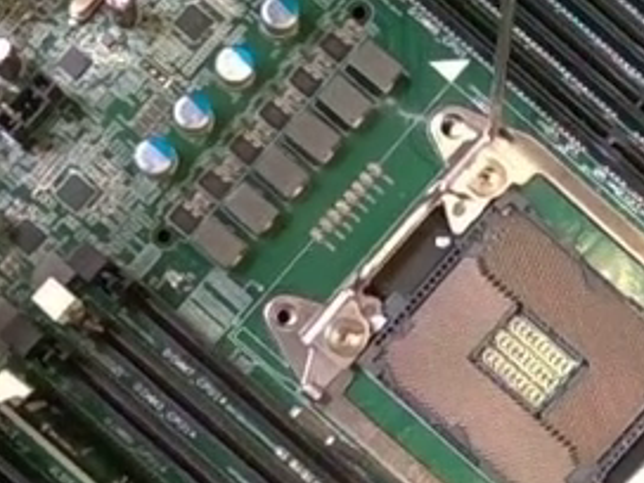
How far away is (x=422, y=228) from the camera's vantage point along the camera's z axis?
214 millimetres

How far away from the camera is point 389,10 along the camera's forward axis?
218mm

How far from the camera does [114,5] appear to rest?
7.91 inches

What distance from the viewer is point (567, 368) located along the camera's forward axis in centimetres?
21.5

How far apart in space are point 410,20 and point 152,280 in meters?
0.082

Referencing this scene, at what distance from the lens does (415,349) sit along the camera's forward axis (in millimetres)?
210

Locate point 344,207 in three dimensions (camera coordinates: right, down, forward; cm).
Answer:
(0.5, -0.7, 21.2)

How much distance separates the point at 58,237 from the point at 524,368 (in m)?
0.109

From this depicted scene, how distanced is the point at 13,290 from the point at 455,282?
0.099m

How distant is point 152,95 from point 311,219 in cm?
4.5

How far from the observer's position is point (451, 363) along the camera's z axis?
211mm

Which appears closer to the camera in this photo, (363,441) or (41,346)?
(41,346)

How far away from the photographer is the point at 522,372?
0.215 m

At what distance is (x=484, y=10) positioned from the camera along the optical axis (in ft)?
0.714

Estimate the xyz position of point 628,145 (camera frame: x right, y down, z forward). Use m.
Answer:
(0.066, -0.020, 0.215)

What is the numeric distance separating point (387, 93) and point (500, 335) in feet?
0.196

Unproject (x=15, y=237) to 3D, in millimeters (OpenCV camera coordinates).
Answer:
(-69, -1, 205)

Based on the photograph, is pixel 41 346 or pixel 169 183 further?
pixel 169 183

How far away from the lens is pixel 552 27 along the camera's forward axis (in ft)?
0.714

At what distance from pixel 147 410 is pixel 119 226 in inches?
1.65
